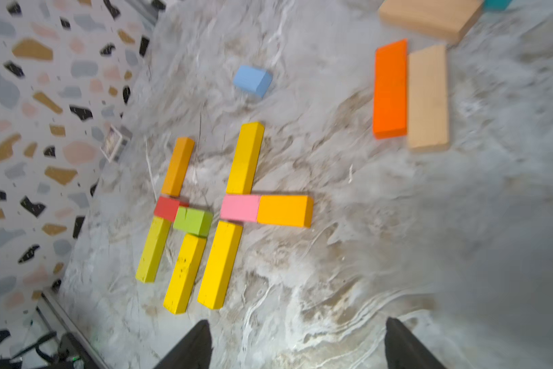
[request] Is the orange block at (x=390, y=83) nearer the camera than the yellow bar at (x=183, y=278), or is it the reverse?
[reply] The orange block.
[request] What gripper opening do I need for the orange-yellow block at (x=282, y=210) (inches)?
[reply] 1.2 in.
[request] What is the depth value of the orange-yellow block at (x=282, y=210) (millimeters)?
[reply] 236 mm.
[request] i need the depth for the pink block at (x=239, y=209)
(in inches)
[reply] 10.5 in.
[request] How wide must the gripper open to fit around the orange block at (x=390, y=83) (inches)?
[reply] 1.1 in.
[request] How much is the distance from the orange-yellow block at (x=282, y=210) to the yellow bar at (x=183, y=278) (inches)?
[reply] 6.3 in.
